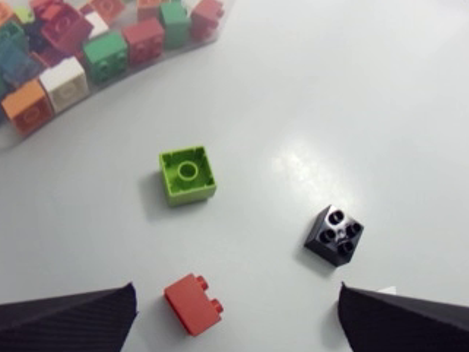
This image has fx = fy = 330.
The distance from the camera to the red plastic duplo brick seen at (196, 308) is 7 in.
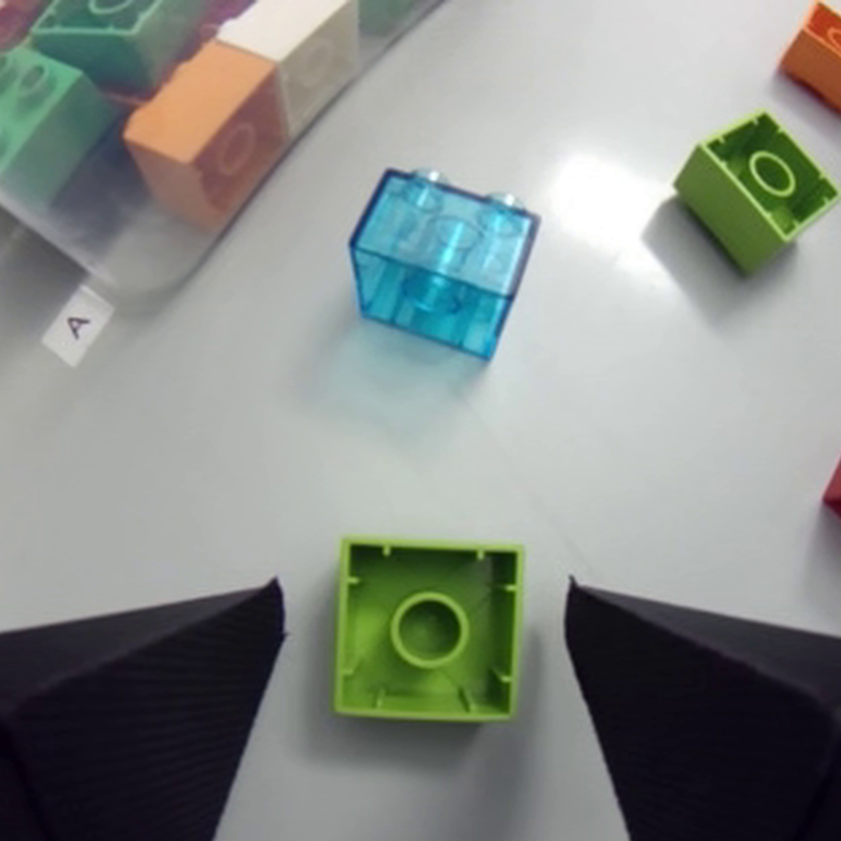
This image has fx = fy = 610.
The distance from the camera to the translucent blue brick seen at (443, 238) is 4 in.
